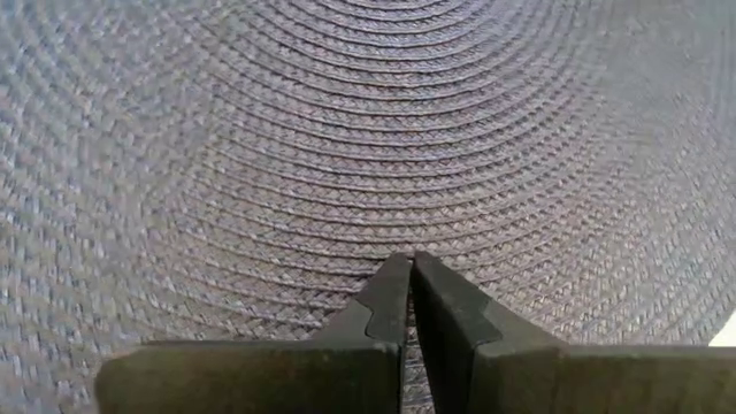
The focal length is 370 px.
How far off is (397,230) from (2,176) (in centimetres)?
10.3

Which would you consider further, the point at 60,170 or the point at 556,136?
the point at 556,136

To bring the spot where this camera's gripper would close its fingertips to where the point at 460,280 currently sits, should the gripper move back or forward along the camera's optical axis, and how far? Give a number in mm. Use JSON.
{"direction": "back", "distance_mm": 22}

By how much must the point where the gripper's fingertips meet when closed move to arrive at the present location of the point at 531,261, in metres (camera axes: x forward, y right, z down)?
(0.008, 0.041, -0.003)

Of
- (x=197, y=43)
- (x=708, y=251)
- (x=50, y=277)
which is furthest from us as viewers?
(x=708, y=251)

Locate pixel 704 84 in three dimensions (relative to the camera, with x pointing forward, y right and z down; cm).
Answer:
(14.9, 13.4, -5.2)

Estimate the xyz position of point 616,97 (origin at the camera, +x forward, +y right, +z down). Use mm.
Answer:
(139, 93, -43)

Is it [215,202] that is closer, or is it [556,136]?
[215,202]

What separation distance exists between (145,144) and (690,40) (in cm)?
20.7

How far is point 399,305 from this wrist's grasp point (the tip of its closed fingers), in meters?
0.04

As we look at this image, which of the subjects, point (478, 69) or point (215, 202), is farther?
point (478, 69)

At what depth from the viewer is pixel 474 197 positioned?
0.389 ft

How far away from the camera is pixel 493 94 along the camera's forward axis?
0.422 feet

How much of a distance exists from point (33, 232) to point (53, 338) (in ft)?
0.09

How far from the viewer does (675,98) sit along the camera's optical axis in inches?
5.69

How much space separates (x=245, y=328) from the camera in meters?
0.10

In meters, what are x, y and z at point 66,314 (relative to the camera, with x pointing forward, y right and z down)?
(0.089, -0.074, 0.025)

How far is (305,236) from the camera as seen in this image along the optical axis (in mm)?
105

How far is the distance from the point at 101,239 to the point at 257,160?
1.75 inches

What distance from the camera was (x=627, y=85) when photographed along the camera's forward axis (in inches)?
5.56

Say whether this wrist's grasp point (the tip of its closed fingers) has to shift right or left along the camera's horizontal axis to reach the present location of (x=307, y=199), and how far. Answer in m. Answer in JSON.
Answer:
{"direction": "left", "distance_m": 0.029}

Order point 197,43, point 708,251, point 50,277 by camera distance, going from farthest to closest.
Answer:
point 708,251 > point 197,43 > point 50,277

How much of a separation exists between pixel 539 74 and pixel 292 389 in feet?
0.46

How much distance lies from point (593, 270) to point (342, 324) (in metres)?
0.10

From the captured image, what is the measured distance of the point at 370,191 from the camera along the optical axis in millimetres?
112

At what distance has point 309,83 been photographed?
0.12 meters

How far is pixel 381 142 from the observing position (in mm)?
116
